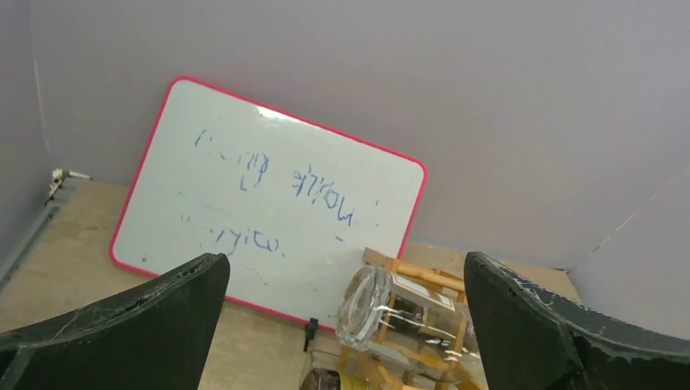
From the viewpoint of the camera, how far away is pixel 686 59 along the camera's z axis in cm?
63.3

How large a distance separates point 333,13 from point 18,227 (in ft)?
1.871

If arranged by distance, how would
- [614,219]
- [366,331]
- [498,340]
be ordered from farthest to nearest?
[614,219]
[366,331]
[498,340]

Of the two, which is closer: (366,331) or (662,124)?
(366,331)

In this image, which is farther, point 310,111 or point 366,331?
point 310,111

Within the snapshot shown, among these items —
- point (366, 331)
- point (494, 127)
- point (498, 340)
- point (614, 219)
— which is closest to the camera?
point (498, 340)

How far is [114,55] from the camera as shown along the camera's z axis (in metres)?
0.582

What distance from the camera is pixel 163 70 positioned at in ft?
1.970

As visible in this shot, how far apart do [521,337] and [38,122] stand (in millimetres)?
758

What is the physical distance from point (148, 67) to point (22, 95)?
17.0cm

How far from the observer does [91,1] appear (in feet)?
1.746

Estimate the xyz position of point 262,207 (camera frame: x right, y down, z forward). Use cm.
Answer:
(-12.4, 1.9, 60.5)

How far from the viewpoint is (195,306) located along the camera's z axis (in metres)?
0.121

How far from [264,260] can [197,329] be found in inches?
19.41

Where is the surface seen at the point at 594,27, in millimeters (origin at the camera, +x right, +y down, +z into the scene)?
(387, -260, 586)

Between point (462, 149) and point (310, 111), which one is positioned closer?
point (310, 111)

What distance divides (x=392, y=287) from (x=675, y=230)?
0.771 m

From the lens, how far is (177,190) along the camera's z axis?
23.45 inches

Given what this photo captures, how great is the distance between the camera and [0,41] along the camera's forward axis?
19.57 inches

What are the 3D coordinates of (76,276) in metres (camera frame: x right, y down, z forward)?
(-0.384, 0.116, 0.578)

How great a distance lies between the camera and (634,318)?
2.761 ft

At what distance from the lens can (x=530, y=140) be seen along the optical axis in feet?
2.382

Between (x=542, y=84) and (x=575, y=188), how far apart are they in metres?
0.291
